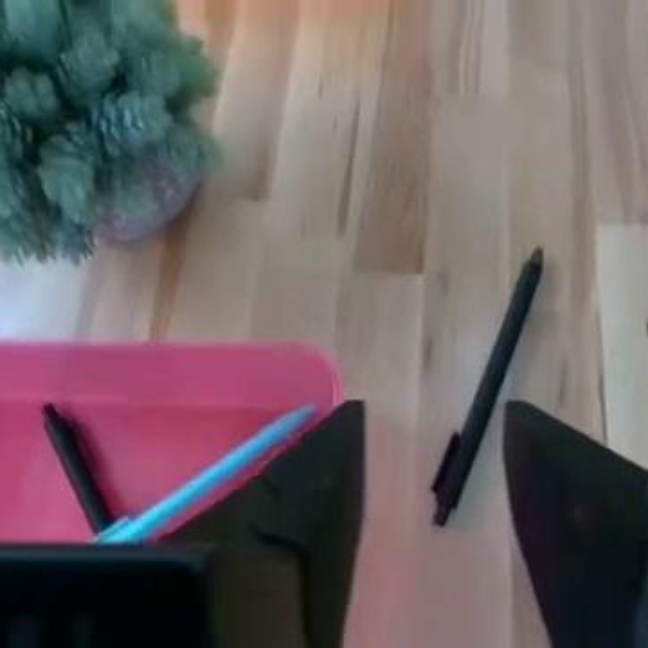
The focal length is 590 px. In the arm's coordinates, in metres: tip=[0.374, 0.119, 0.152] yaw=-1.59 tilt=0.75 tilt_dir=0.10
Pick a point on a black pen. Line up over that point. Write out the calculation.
Black pen: at (461, 452)
Spot straight below the gripper: (458, 513)
Offset right in the image ≈ 0.002 m
Offset up in the image ≈ 0.027 m
Image right, in the arm's axes = (cos(yaw), sin(yaw)) = (cos(-1.59), sin(-1.59)) = (-0.019, -1.000)
Image up, in the arm's axes = (-sin(yaw), cos(yaw)) = (1.000, -0.019)
Move = offset right × image right + offset up × image up = 0.002 × (-0.019, -1.000) + 0.027 × (1.000, -0.019) = (0.027, -0.003) m
New position = tip + move = (0.374, 0.119) + (0.027, -0.003) = (0.401, 0.116) m
Distance to move = √(0.027² + (-0.003)²) = 0.027 m
Lined up already (within 0.02 m)? 0.027 ≥ 0.02, so no
